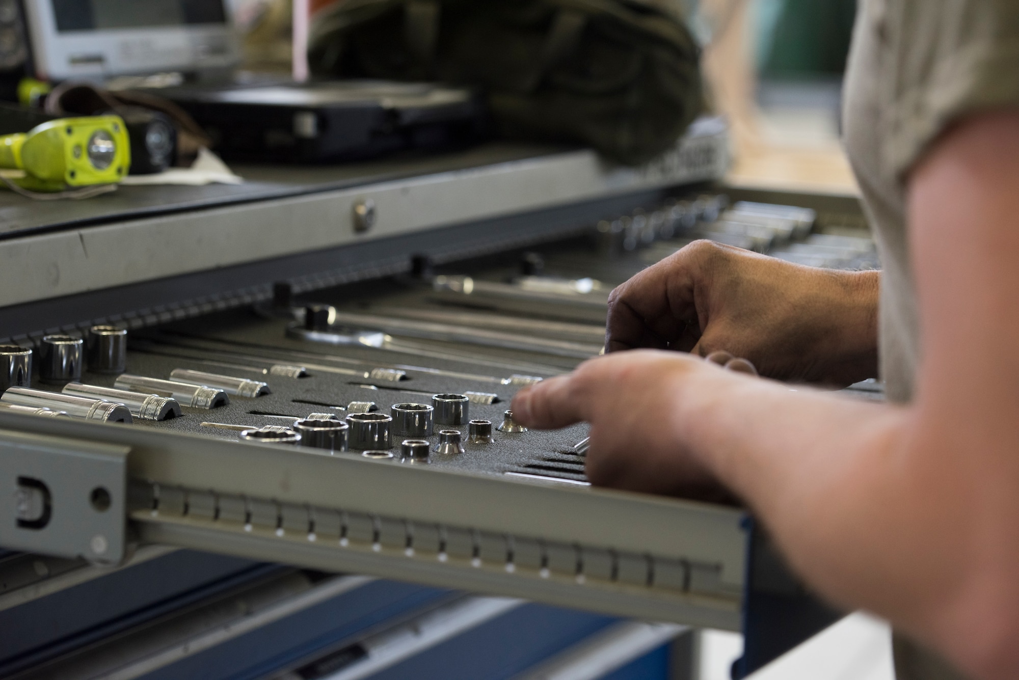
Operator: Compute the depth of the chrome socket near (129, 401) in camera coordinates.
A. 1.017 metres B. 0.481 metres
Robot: A
